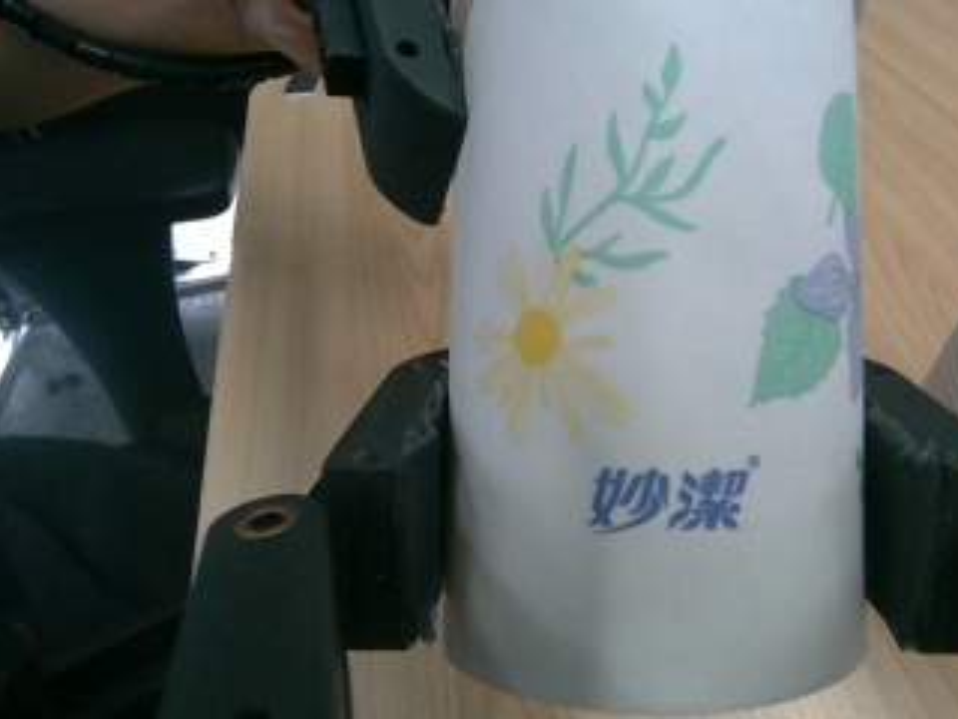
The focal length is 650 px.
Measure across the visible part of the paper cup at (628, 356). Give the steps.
Physical size: about 5.1 cm
Edge pixels: (453, 356), (857, 356)
Size in the image = 857 - 453 = 404 px
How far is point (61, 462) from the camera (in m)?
0.324
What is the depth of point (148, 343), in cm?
45.2
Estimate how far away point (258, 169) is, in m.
0.396
